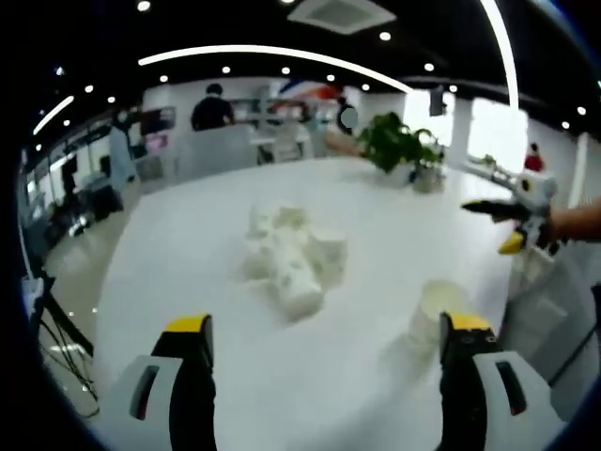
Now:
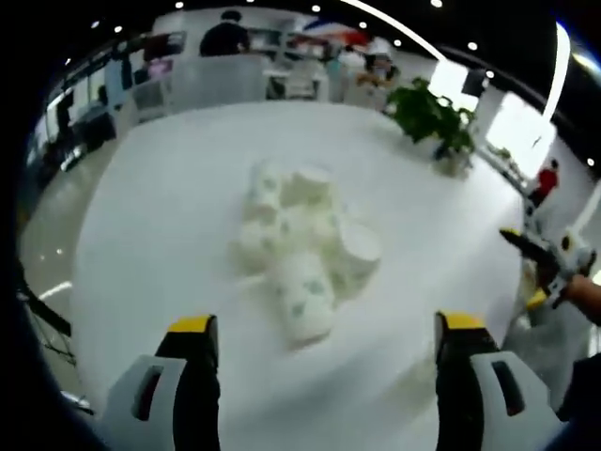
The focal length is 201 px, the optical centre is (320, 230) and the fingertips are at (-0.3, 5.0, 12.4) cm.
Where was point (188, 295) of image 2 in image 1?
[202, 297]
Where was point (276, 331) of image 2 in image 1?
[275, 312]
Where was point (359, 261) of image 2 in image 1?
[328, 245]
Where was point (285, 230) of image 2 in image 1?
[276, 239]
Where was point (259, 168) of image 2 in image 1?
[255, 209]
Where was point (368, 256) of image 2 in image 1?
[335, 238]
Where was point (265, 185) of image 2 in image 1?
[260, 218]
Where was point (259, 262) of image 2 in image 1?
[259, 269]
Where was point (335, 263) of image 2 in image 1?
[314, 255]
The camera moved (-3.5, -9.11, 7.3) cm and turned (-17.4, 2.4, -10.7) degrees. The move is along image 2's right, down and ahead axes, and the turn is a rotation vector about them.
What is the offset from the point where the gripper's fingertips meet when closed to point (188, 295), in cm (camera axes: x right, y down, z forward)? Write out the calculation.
Match in image 1: (202, 297)
Lens distortion: noticeable, but triangulation still works here
With the camera's turn undone = (202, 297) rotated by (17.4, -2.4, 10.7) degrees = (190, 212)
Parallax in y = 212 - 295 = -83 px
Pixels from centre = 212 - 230 = -18 px
Depth = (focal length * move down - pixels from centre * move ahead) / parallax = (201 * (-9.11) - (-18) * 7.3) / (-83) = (-1831.11 - (-131.4)) / (-83) = -1699.71 / (-83) = 20.5 cm
Right of the camera ~ -16.8 cm
Down from the camera ~ 8.2 cm
Offset = (right, down, depth) - fingertips = (-16.8, 8.2, 20.5) - (-0.3, 5.0, 12.4) = (-16.5, 3.2, 8.1) cm
Is that point where the fingertips would close? no
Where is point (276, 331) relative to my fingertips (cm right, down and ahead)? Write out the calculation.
Match in image 1: (275, 312)
Lens distortion: noticeable, but triangulation still works here
With the camera's turn undone = (275, 312) rotated by (17.4, -2.4, 10.7) degrees = (261, 238)
Parallax in y = 238 - 331 = -93 px
Pixels from centre = 238 - 230 = 8 px
Depth = (focal length * move down - pixels from centre * move ahead) / parallax = (201 * (-9.11) - 8 * 7.3) / (-93) = (-1831.11 - 58.4) / (-93) = -1889.51 / (-93) = 20.3 cm
Right of the camera ~ -5.0 cm
Down from the camera ~ 11.3 cm
Offset = (right, down, depth) - fingertips = (-5.0, 11.3, 20.3) - (-0.3, 5.0, 12.4) = (-4.7, 6.3, 7.9) cm
Is that point where the fingertips would close? no
